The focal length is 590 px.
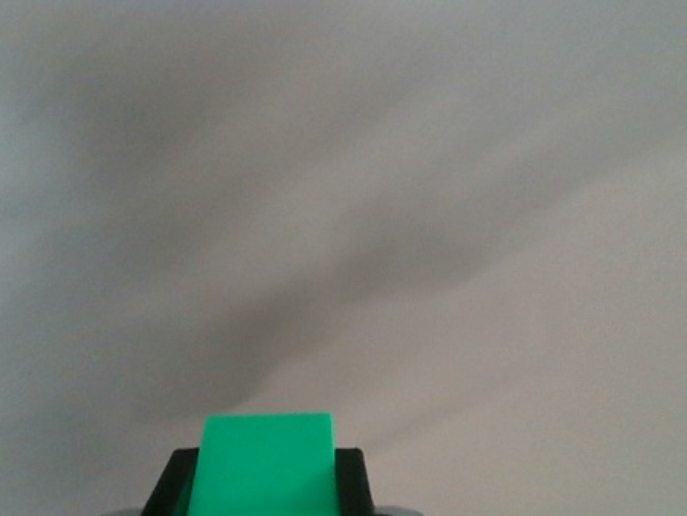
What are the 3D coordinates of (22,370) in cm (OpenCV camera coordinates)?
(-13.1, 4.6, 23.2)

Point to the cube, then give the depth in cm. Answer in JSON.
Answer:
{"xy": [266, 509], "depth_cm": 13.6}

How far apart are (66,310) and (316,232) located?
3.96 inches

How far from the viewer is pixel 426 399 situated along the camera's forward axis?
26.7 centimetres

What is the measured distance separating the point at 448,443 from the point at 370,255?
0.378 ft

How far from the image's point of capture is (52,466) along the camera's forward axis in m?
0.262

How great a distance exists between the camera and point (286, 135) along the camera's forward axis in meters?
0.195

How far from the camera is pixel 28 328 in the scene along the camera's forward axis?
0.727 feet

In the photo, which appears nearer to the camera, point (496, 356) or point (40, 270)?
point (40, 270)

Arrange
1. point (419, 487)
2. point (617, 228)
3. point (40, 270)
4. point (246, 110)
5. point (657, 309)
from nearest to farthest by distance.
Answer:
1. point (246, 110)
2. point (40, 270)
3. point (617, 228)
4. point (657, 309)
5. point (419, 487)

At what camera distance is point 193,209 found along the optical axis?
0.670ft

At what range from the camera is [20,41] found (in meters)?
0.169

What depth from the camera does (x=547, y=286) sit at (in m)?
0.241

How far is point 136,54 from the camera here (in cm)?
17.5

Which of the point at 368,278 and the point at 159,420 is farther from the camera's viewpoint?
the point at 159,420

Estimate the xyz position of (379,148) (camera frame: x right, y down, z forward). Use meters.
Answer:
(0.012, -0.037, 0.202)

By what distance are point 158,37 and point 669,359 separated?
0.250m

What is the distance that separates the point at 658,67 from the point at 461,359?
13.1 centimetres
